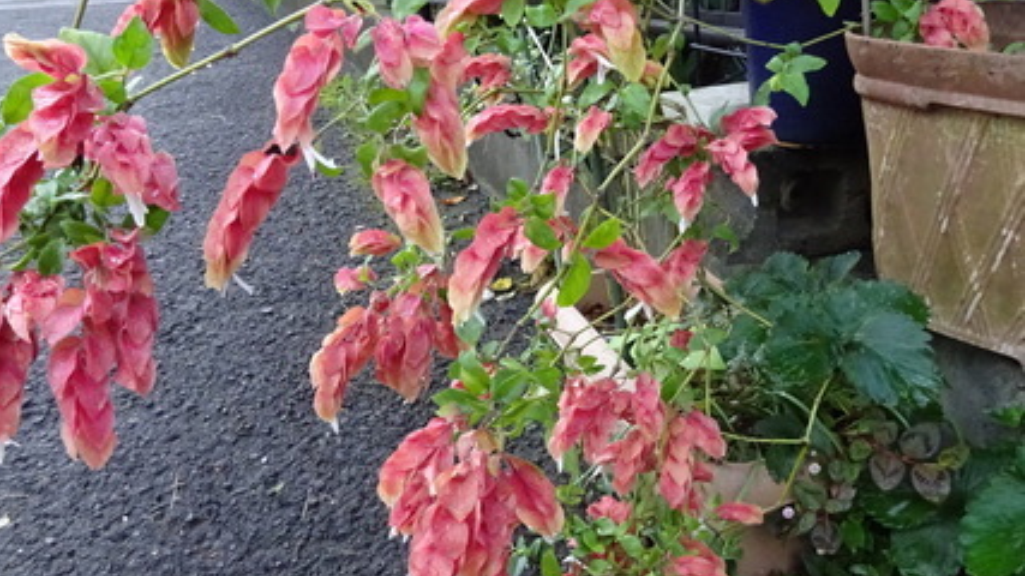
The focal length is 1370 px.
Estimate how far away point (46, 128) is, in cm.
60.4
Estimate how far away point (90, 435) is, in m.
0.65
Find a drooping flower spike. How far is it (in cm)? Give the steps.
Location: (243, 210)
Edges: (207, 284), (274, 145)
Size in the image = sqrt((274 - 207)^2 + (284 - 145)^2) = 154 px
Real size ≈ 7.3 cm
Depth = focal length * real size / size in the image = 1370 * 7.3 / 154 = 64.9 cm
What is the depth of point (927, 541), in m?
0.87
